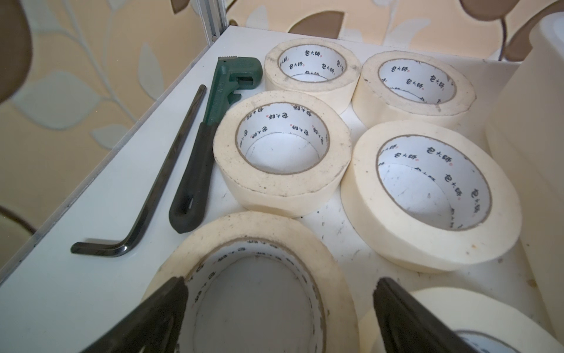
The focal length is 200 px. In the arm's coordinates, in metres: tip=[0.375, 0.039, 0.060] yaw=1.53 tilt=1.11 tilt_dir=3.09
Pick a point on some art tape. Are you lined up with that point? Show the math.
Art tape: at (243, 234)
Where the gripper would land if lowered straight down: (279, 300)
Offset right in the image ≈ -0.023 m
Offset up in the image ≈ 0.030 m
Image right, in the arm's axes = (cos(yaw), sin(yaw)) = (cos(1.53), sin(1.53)) = (0.041, 0.999)
Image up, in the arm's axes = (-sin(yaw), cos(yaw)) = (-0.999, 0.041)
Move = offset right × image right + offset up × image up = -0.023 × (0.041, 0.999) + 0.030 × (-0.999, 0.041) = (-0.031, -0.022) m
Target = tip + move = (0.375, 0.039) + (-0.031, -0.022) = (0.344, 0.017) m
Length of the move = √((-0.031)² + (-0.022)²) = 0.038 m
Lined up (within 0.02 m)? 0.038 ≥ 0.02, so no
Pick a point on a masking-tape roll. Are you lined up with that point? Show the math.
Masking-tape roll: at (283, 145)
Where the gripper would land if lowered straight down: (279, 300)
Offset right in the image ≈ 0.004 m
Offset up in the image ≈ 0.134 m
Image right, in the arm's axes = (cos(yaw), sin(yaw)) = (cos(1.53), sin(1.53)) = (0.041, 0.999)
Image up, in the arm's axes = (-sin(yaw), cos(yaw)) = (-0.999, 0.041)
Move = offset right × image right + offset up × image up = 0.004 × (0.041, 0.999) + 0.134 × (-0.999, 0.041) = (-0.134, 0.009) m
Target = tip + move = (0.375, 0.039) + (-0.134, 0.009) = (0.241, 0.048) m
Length of the move = √((-0.134)² + 0.009²) = 0.134 m
Lined up (within 0.02 m)? 0.134 ≥ 0.02, so no
